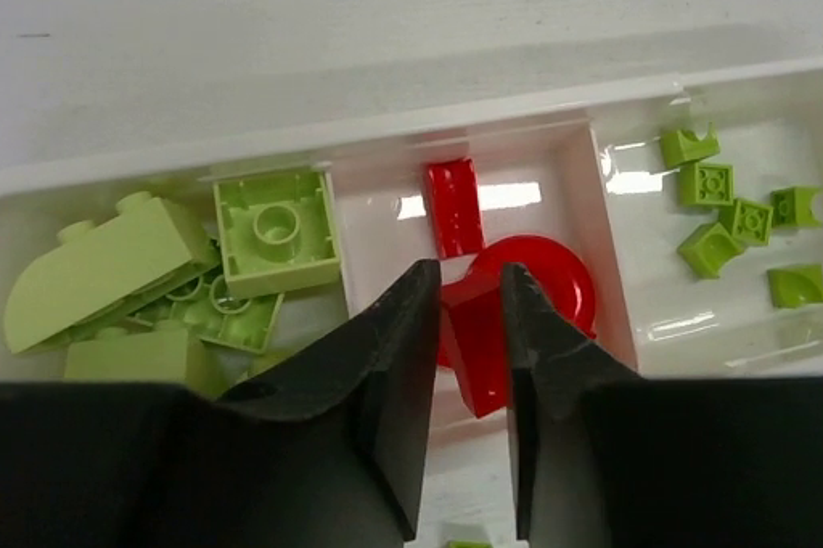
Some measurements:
Would the camera flash's light be weaker by the time it reached the lime green lego at column 105, row 270 than at the small green brick at column 704, row 182? no
If the two objects were slid sideways until they lined up along the camera's line of sight, which would be blocked from view, the lime green lego at column 105, row 270 or the small green brick at column 704, row 182? the small green brick
Seen from the camera, is the motion left or right when the hand shifts sideways from where the lime green lego at column 105, row 270 is to where the small green brick at column 704, row 182 is? right
To make the lime green lego at column 105, row 270 bump the small green brick at column 704, row 182 by a sideways shove, should the shove go rightward or leftward, as the camera sees it? rightward
